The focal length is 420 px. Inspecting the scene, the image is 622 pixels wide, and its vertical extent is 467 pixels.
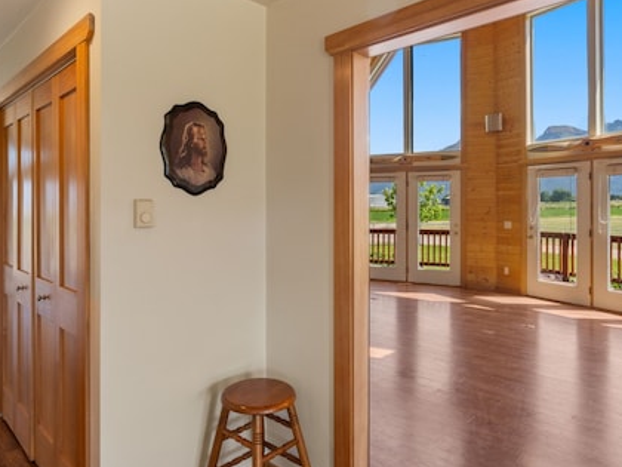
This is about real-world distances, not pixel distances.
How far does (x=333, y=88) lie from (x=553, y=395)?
9.61 feet

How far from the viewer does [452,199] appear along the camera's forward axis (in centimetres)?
767

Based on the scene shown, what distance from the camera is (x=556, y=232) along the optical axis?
263 inches

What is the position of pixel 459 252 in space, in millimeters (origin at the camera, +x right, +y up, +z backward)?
(2605, -317, -7625)

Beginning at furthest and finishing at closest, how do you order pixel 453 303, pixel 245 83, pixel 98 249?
pixel 453 303, pixel 245 83, pixel 98 249

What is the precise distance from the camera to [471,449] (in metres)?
2.60

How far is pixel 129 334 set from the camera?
5.60ft

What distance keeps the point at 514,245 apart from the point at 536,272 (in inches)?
19.9

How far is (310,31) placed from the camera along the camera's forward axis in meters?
1.97

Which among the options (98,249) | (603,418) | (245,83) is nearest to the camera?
(98,249)

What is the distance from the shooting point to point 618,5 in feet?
19.2

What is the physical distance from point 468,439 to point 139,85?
2709 mm

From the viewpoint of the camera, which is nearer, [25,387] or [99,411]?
[99,411]

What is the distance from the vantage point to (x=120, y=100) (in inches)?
63.6

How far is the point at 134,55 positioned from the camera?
64.7 inches

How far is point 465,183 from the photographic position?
7475mm

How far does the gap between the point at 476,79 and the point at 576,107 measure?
1629mm

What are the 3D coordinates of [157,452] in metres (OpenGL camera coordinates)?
(-0.66, -0.93, -1.82)

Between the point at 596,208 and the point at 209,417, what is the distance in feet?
20.6

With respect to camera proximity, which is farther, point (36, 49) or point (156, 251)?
point (36, 49)

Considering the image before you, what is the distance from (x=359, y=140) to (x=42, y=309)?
1823 millimetres

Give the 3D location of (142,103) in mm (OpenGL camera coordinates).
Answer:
(-704, 545, -1683)

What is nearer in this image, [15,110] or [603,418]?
[15,110]
